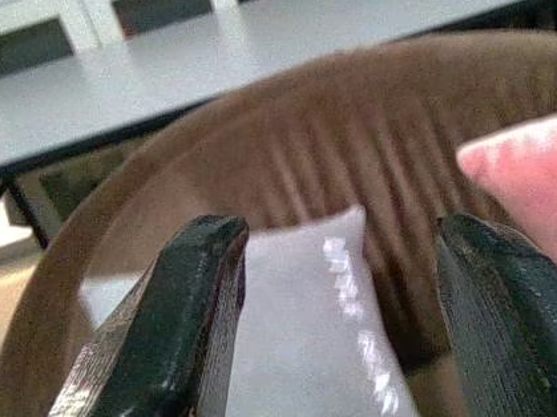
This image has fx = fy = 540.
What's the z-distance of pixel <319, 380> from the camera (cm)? Roughly 41.2 centimeters.
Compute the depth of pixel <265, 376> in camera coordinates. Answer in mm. Approximately 410 millimeters.
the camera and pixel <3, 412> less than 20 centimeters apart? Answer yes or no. no
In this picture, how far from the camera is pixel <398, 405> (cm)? Its depth is about 42.9 centimeters.
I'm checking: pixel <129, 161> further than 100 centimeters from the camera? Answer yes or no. no
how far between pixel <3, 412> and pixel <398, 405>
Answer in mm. Around 334 millimeters, point to point.
